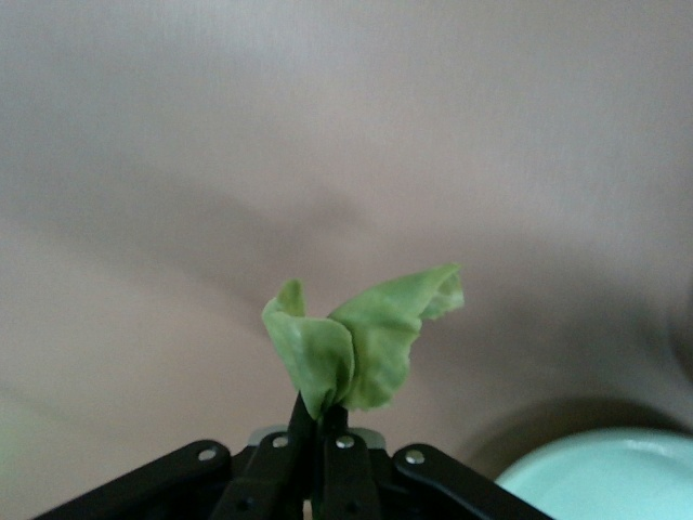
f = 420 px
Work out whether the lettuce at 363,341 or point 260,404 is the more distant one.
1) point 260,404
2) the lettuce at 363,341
1)

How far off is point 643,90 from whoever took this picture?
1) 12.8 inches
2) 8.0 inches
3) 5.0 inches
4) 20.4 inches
2)

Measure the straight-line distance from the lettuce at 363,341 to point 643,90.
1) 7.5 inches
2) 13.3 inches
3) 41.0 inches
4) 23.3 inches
1)

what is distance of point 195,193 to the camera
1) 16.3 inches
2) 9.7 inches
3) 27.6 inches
2)

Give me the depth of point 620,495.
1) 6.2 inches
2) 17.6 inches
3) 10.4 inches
3)

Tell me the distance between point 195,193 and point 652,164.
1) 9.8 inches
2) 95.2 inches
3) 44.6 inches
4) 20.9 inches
1)

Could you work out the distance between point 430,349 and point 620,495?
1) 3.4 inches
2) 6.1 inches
2)

